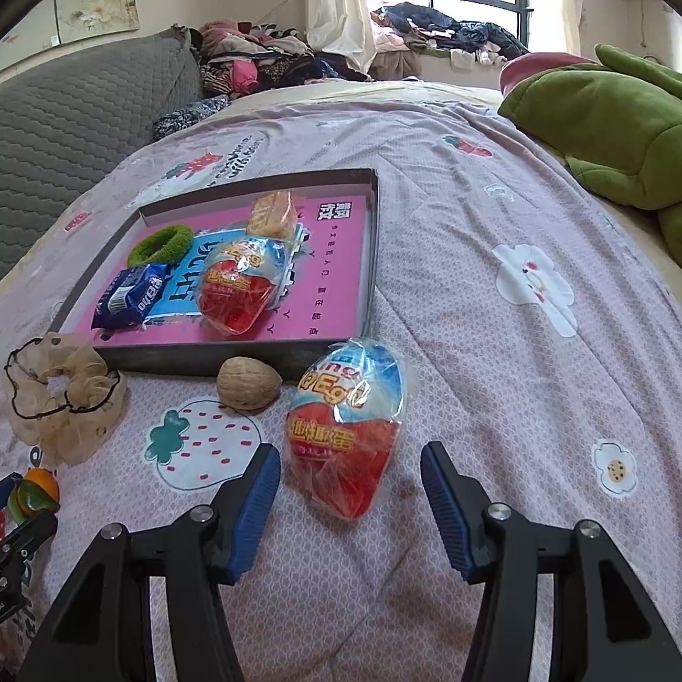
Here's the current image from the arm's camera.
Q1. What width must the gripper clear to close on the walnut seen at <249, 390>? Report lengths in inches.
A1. Around 1.4 inches across.

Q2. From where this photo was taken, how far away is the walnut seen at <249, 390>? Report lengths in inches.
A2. About 6.3 inches.

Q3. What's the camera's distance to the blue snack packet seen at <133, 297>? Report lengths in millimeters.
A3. About 212 millimeters.

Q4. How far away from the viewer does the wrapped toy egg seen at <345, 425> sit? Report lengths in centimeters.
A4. Its depth is about 11.7 centimeters.

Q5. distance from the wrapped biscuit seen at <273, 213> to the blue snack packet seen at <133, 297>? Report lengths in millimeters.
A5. About 135 millimeters.

